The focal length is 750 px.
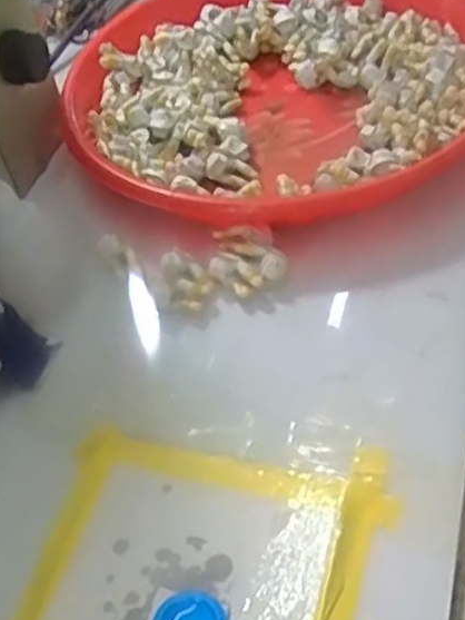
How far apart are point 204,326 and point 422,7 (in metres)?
0.315

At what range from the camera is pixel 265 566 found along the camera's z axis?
30.6 cm

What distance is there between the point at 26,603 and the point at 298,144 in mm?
323

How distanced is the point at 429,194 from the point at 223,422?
0.603 ft

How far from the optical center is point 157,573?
31.4 cm

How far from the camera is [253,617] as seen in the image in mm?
294

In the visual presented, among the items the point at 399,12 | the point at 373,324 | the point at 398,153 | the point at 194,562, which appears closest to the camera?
the point at 194,562

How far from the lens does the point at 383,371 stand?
0.374 m

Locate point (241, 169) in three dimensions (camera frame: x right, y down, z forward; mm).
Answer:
(6, -87, 470)

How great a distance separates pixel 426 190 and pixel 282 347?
13.1cm

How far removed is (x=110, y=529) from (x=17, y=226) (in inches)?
6.35

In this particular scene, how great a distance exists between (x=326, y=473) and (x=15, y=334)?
0.590 ft

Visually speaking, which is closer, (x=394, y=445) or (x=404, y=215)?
(x=394, y=445)

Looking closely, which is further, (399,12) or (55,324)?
(399,12)

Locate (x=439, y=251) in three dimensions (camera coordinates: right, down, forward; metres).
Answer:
(0.115, -0.033, 0.417)

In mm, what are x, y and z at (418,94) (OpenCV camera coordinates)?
(115, -133, 468)

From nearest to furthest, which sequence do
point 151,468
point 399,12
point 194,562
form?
point 194,562
point 151,468
point 399,12

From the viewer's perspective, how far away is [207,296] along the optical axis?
41.1 cm

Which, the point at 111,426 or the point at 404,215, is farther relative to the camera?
the point at 404,215

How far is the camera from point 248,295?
0.407m

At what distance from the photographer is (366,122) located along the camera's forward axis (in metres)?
0.490

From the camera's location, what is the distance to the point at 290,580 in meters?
0.300

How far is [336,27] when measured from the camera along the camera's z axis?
554 mm
